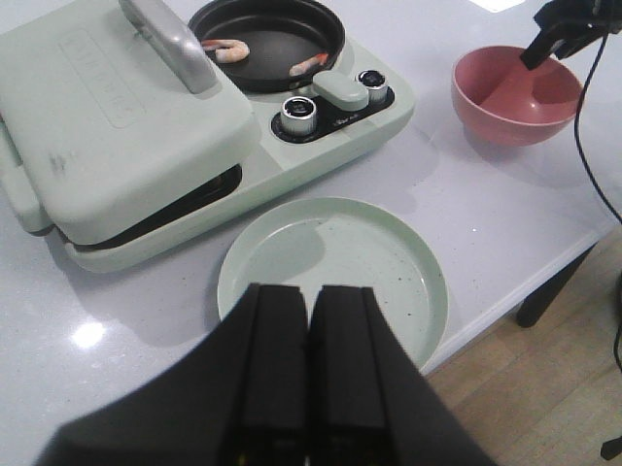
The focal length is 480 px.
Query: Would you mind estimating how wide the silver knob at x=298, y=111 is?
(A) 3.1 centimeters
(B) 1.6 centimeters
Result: A
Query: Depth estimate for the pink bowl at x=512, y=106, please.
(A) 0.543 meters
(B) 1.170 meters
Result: A
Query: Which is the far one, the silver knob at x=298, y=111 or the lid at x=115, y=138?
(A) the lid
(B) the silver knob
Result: B
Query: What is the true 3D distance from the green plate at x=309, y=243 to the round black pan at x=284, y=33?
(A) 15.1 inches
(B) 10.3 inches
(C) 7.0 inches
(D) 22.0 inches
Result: B
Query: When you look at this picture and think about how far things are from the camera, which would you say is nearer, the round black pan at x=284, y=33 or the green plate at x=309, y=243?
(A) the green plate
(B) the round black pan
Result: A
